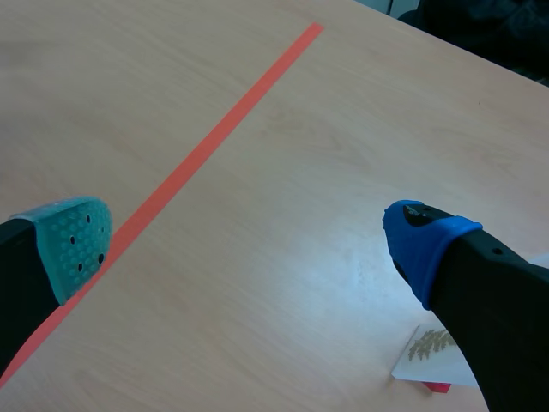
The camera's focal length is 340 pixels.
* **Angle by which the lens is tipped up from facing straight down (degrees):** 27 degrees
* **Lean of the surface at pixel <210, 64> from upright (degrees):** 90 degrees
